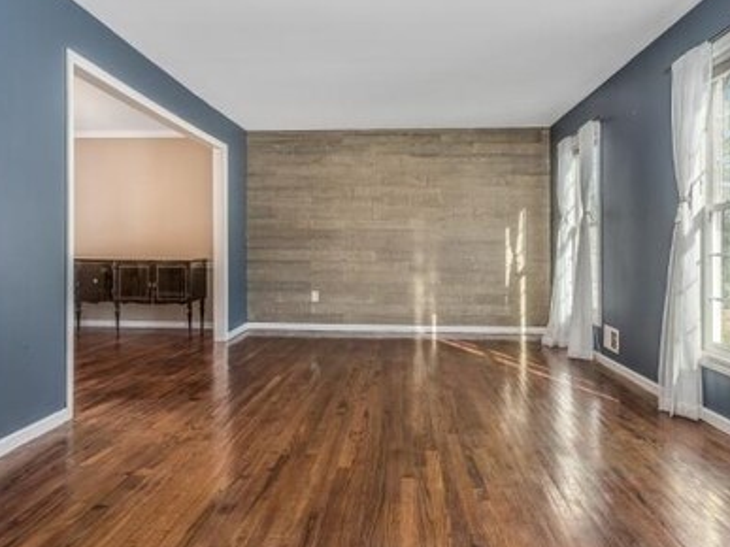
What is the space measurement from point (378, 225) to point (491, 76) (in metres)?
2.62

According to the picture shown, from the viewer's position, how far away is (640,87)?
427cm

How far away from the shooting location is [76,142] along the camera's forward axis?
24.3 ft

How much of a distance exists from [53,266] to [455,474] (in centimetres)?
246

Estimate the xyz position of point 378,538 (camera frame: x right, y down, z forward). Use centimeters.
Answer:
(5, 91, 197)

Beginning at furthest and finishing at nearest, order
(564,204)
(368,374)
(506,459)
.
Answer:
1. (564,204)
2. (368,374)
3. (506,459)

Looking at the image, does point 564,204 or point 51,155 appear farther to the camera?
point 564,204

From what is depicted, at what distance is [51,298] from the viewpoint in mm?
3246

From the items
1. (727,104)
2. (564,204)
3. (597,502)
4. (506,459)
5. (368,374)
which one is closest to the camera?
(597,502)

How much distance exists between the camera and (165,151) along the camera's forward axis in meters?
7.36

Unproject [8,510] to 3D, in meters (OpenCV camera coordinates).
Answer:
(-1.37, 0.91, 2.22)

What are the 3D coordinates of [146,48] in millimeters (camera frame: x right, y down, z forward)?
(-1614, -1667, 4166)

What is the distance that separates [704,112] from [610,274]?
6.25ft

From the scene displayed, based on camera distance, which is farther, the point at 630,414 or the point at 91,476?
the point at 630,414

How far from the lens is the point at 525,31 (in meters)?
3.85

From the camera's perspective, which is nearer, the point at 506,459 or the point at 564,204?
the point at 506,459

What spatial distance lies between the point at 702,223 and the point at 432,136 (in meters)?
4.05

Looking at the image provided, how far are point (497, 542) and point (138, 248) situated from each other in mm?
6553

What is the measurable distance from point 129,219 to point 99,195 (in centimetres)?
51

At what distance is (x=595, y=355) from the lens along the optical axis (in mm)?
5299

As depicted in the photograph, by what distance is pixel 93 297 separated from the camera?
6715 millimetres

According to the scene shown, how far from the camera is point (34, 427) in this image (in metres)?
3.06

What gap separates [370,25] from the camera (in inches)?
148
